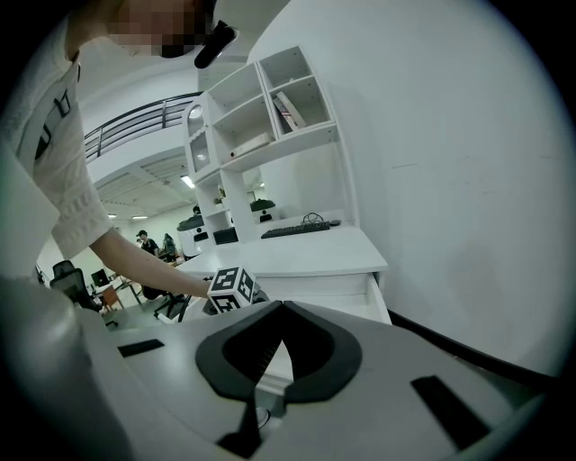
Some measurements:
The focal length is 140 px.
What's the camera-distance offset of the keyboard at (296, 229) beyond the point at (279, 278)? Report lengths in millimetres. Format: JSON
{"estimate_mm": 391}
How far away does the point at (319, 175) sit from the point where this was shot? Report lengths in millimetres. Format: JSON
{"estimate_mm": 1064}
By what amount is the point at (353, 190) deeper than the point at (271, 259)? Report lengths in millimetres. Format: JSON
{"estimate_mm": 76}
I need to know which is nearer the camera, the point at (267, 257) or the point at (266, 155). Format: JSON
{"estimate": "point at (267, 257)"}
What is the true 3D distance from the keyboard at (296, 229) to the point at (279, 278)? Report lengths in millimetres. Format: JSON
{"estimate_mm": 437}
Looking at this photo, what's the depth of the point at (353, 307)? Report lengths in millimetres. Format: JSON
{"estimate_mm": 340}
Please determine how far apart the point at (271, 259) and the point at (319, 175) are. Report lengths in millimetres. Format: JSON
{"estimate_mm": 880}
